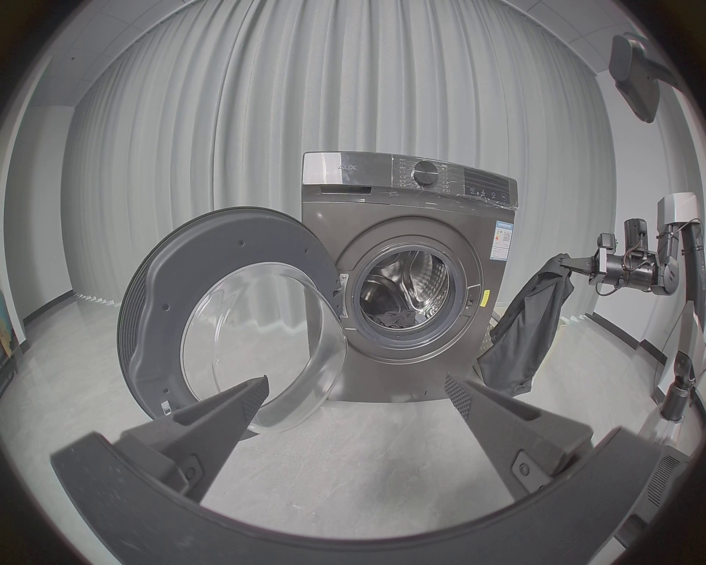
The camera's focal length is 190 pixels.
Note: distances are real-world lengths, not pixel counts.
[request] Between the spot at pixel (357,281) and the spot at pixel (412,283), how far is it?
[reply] 15.4 in
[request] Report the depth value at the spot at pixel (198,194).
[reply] 33.0 in
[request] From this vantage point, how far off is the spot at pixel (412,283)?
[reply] 32.0 in
